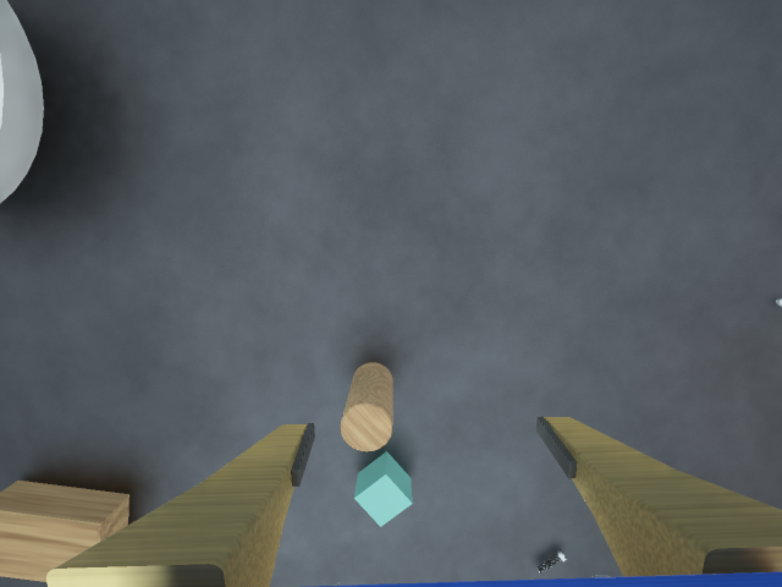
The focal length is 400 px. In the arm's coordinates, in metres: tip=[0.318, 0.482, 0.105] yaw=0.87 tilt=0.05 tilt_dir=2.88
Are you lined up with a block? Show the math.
Block: at (384, 489)
Going straight down, the gripper lands at: (407, 310)
Gap right in the image ≈ -0.018 m
Gap up in the image ≈ -0.118 m
Image right, in the arm's axes = (cos(yaw), sin(yaw)) = (cos(0.87), sin(0.87)) = (0.645, 0.764)
Image up, in the arm's axes = (-sin(yaw), cos(yaw)) = (-0.764, 0.645)
Move = gap right × image right + gap up × image up = -0.018 × (0.645, 0.764) + (-0.118) × (-0.764, 0.645) = (0.079, -0.090) m
Target = tip + move = (0.318, 0.482) + (0.079, -0.090) = (0.397, 0.392) m
Length of the move = √(0.079² + (-0.090)²) = 0.120 m
Lined up (within 0.02 m)? 0.120 ≥ 0.02, so no
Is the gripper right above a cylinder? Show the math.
Cylinder: at (369, 409)
Going straight down, the gripper lands at: (407, 310)
Gap right in the image ≈ -0.024 m
Gap up in the image ≈ -0.040 m
Image right, in the arm's axes = (cos(yaw), sin(yaw)) = (cos(0.87), sin(0.87)) = (0.645, 0.764)
Image up, in the arm's axes = (-sin(yaw), cos(yaw)) = (-0.764, 0.645)
Move = gap right × image right + gap up × image up = -0.024 × (0.645, 0.764) + (-0.040) × (-0.764, 0.645) = (0.015, -0.044) m
Target = tip + move = (0.318, 0.482) + (0.015, -0.044) = (0.333, 0.438) m
Length of the move = √(0.015² + (-0.044)²) = 0.046 m
Lined up (within 0.02 m)? 0.046 ≥ 0.02, so no
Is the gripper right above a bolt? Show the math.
Bolt: at (551, 561)
Going straight down, the gripper lands at: (407, 310)
Gap right in the image ≈ 0.107 m
Gap up in the image ≈ -0.196 m
Image right, in the arm's axes = (cos(yaw), sin(yaw)) = (cos(0.87), sin(0.87)) = (0.645, 0.764)
Image up, in the arm's axes = (-sin(yaw), cos(yaw)) = (-0.764, 0.645)
Move = gap right × image right + gap up × image up = 0.107 × (0.645, 0.764) + (-0.196) × (-0.764, 0.645) = (0.219, -0.045) m
Target = tip + move = (0.318, 0.482) + (0.219, -0.045) = (0.537, 0.437) m
Length of the move = √(0.219² + (-0.045)²) = 0.224 m
Lined up (within 0.02 m)? 0.224 ≥ 0.02, so no
